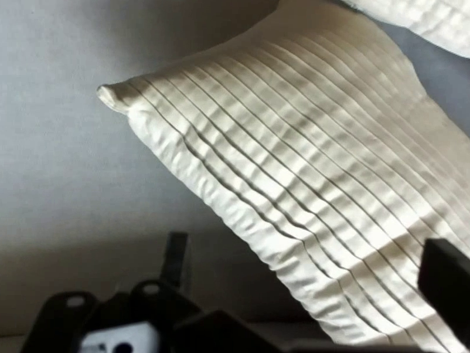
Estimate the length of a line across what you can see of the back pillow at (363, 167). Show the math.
Real span ≈ 20.1 cm
Endpoints: (265, 263), (433, 100)
Span in the image = √((433 - 265)² + (263 - 100)²) = 234 px
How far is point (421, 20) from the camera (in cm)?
38.1
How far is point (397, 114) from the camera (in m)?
0.33
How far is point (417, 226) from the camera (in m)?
0.30
